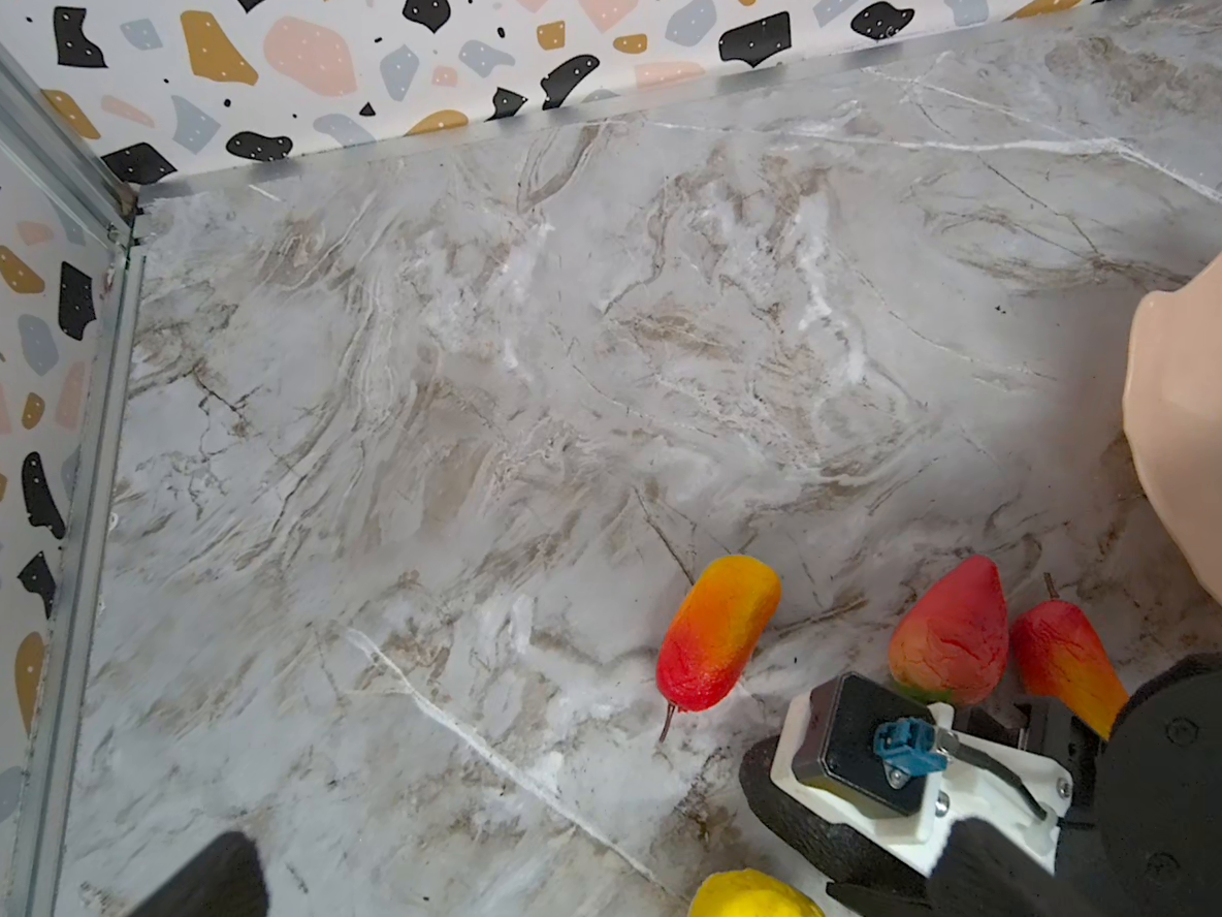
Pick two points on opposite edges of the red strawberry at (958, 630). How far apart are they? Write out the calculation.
Real size ≈ 4.8 cm
Edges: (896, 630), (1005, 630)
Size in pixels = 1005 − 896 = 109 px
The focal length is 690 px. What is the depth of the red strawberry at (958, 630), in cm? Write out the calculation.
Distance = focal length × real size / size in pixels = 690 × 4.8 / 109 = 30.4 cm
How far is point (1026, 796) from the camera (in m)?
0.226
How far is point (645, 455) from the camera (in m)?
0.415
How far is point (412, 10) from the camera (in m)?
0.481
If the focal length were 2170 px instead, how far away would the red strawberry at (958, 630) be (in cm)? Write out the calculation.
Distance = focal length × real size / size in pixels = 2170 × 4.8 / 109 = 95.6 cm
